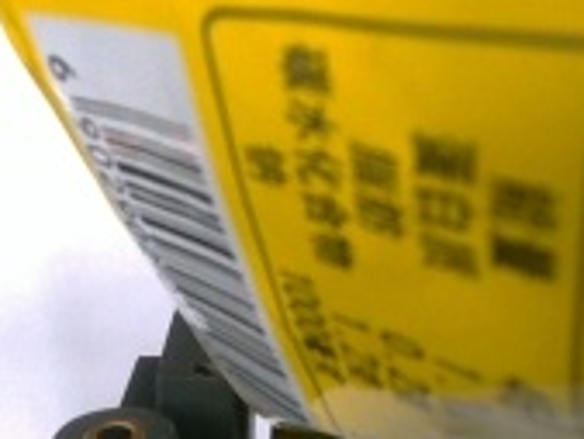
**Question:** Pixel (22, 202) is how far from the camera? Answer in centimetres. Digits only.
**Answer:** 25.2

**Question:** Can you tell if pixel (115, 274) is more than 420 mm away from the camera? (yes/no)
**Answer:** no

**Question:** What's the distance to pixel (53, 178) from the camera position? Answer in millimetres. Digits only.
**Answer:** 256

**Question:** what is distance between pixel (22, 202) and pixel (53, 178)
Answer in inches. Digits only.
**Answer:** 0.5

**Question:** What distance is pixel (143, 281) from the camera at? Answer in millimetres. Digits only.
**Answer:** 215

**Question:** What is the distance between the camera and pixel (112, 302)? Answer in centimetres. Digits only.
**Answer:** 21.2

